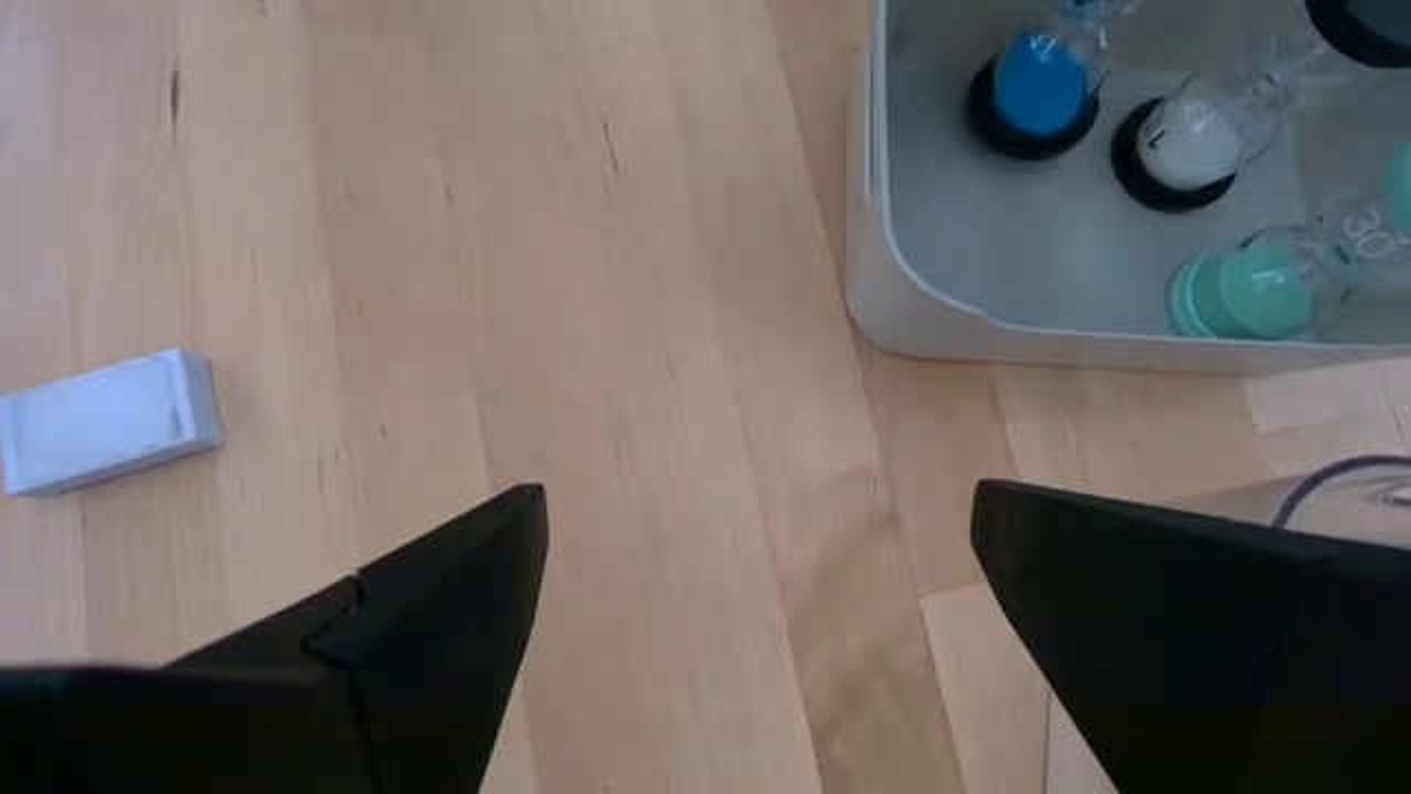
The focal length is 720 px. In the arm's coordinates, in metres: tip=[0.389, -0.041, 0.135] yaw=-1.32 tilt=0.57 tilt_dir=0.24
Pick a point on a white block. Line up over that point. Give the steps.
White block: pixel (95, 426)
Where the gripper would land: (731, 538)
Offset right in the image ≈ -0.216 m
Offset up in the image ≈ 0.037 m
Image right, in the arm's axes = (cos(yaw), sin(yaw)) = (cos(-1.32), sin(-1.32)) = (0.248, -0.969)
Image up, in the arm's axes = (-sin(yaw), cos(yaw)) = (0.969, 0.248)
Move = offset right * image right + offset up * image up = -0.216 * (0.248, -0.969) + 0.037 * (0.969, 0.248) = (-0.018, 0.218) m
New position = tip + move = (0.389, -0.041) + (-0.018, 0.218) = (0.371, 0.177) m
Length of the move = sqrt((-0.018)^2 + 0.218^2) = 0.219 m
Lined up already (within 0.02 m)? 0.219 >= 0.02, so no
